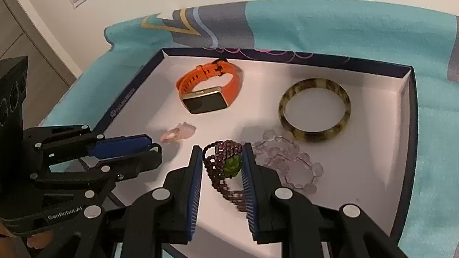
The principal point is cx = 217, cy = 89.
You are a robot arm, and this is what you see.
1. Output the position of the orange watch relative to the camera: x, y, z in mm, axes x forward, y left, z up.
(210, 6, -1)
